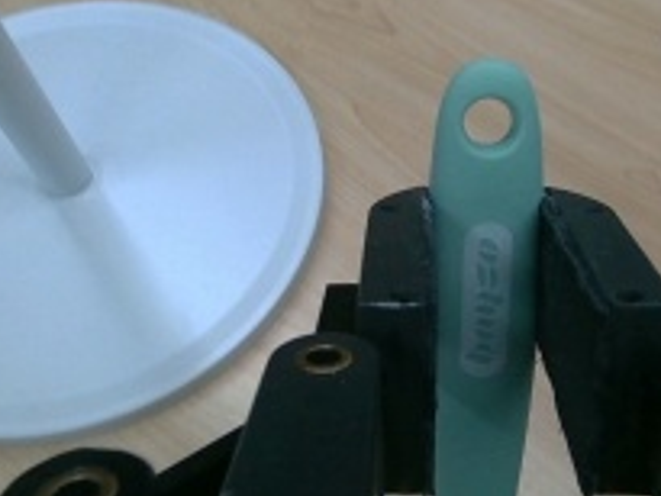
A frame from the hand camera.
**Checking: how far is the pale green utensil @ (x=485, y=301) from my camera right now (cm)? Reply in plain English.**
About 10.3 cm from the camera.

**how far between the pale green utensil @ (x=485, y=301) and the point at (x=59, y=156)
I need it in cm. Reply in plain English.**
I get 22.1 cm.

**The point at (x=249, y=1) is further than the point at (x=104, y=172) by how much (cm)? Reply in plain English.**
Around 6.0 cm, I think.

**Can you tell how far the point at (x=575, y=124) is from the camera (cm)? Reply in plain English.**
That's 31.8 cm.

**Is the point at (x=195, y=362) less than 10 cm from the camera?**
No.

